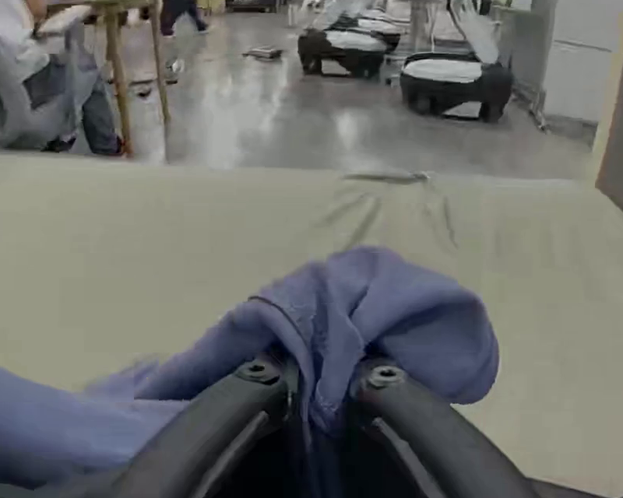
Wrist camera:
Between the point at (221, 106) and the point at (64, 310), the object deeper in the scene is the point at (221, 106).
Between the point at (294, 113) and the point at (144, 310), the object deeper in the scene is the point at (294, 113).
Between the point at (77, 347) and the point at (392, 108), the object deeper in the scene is the point at (392, 108).
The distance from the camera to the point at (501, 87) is two hundred thirty-seven centimetres.
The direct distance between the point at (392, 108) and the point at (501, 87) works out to seventy-three centimetres.
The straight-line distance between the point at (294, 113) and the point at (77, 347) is two hundred thirty-seven centimetres.
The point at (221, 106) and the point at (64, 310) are two hundred forty-five centimetres apart.
